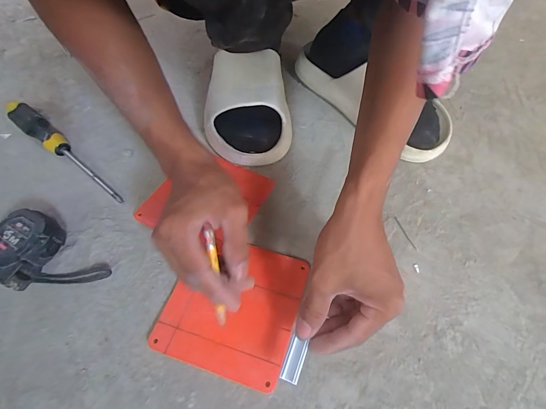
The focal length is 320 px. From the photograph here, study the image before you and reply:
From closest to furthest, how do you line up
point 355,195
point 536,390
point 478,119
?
point 355,195 < point 536,390 < point 478,119

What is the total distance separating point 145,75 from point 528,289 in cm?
44.9

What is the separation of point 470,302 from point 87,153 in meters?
0.493

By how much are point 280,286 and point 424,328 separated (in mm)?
148

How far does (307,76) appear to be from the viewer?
48.0 cm

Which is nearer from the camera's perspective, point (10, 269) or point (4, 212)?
point (10, 269)

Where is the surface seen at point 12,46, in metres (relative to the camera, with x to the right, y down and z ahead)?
(-0.462, -0.283, 0.566)

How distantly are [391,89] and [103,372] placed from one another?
35.4 cm

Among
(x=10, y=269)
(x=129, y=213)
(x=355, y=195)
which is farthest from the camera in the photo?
(x=129, y=213)

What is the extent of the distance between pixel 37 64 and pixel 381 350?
26.47 inches

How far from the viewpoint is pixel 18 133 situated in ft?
1.518

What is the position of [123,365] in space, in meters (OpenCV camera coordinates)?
(-0.136, 0.146, 0.306)

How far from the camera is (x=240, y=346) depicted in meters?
0.303

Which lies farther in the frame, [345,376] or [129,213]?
[129,213]

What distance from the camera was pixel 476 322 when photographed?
31.5cm

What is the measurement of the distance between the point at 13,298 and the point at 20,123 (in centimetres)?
24.2

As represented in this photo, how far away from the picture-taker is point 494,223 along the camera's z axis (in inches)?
14.56

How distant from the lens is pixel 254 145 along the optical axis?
1.313 ft

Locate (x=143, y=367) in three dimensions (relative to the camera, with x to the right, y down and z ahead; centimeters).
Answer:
(-11.6, 14.7, 30.2)

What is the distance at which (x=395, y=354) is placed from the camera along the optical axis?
0.302 m

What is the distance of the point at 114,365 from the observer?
1.004ft

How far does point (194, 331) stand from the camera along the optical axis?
311 millimetres

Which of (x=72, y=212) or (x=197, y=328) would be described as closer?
(x=197, y=328)
